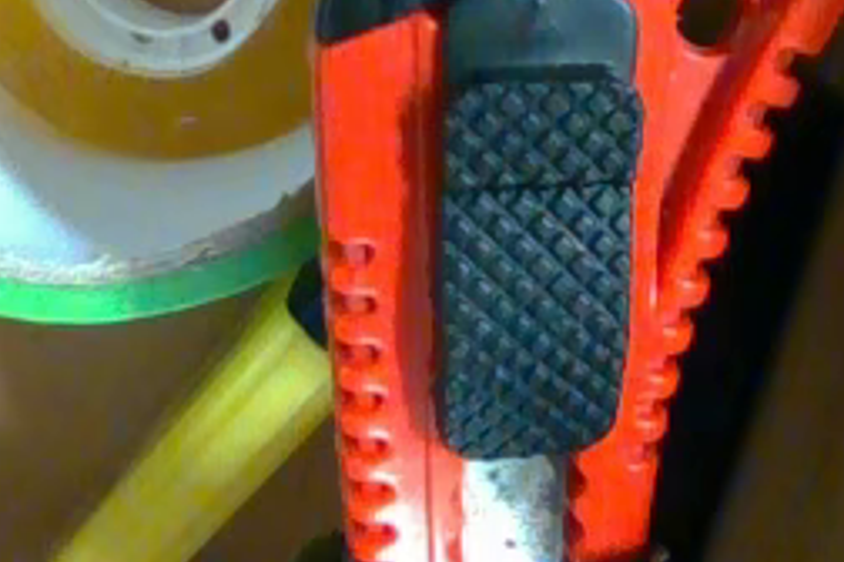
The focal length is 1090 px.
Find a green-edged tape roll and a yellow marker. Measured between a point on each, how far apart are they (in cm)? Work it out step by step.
Green-edged tape roll: pixel (38, 302), depth ≈ 11.4 cm
Yellow marker: pixel (252, 409), depth ≈ 13.2 cm
Offset in the image plane ≈ 2.3 cm
Depth offset = 13.2 - 11.4 = 1.8 cm
Total distance = √(offset in the image plane² + depth offset²) = √(2.3² + 1.8²) = 2.9 cm
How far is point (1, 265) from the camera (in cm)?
11.3
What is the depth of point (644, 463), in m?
0.081
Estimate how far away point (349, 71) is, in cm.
7.0
